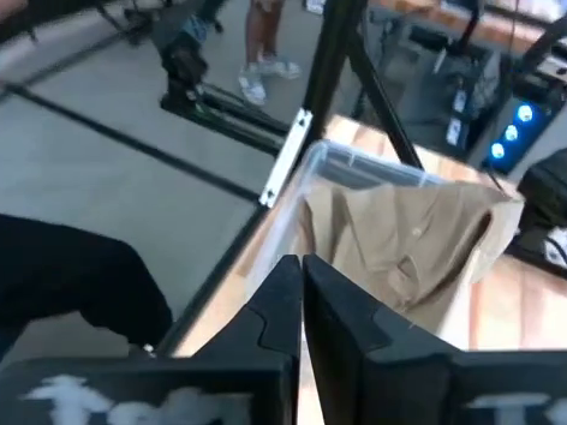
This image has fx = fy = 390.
<question>The surface at (x=31, y=130) is how far from the camera? Round it.</question>
<answer>Estimated at 189 centimeters.</answer>
<question>Compute the depth of the surface at (x=405, y=219) in camera coordinates. Round it.</question>
<answer>Roughly 45 centimeters from the viewpoint.</answer>
<question>What's the depth of the surface at (x=11, y=323) in this frame? Round it.</question>
<answer>Somewhere near 71 centimeters.</answer>
<question>The surface at (x=506, y=234) is how far from the camera? Round it.</question>
<answer>It's about 33 centimeters away.</answer>
<question>What depth would a depth sensor at the camera report for the surface at (x=345, y=246)? Round it.</question>
<answer>About 43 centimeters.</answer>
<question>How far from the camera would you say the surface at (x=272, y=70) is? Round it.</question>
<answer>Around 234 centimeters.</answer>
